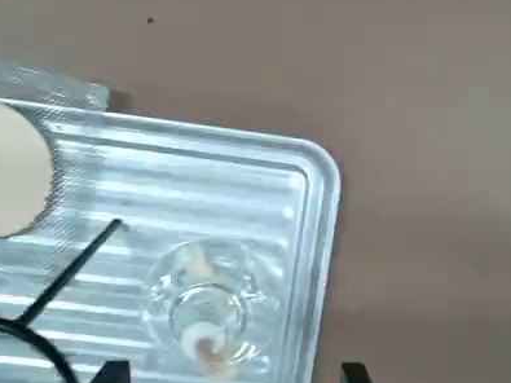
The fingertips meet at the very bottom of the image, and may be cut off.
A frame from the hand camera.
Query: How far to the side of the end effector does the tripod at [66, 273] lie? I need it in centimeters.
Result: left by 11.9
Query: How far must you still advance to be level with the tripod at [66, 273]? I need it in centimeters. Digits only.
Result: 15.9
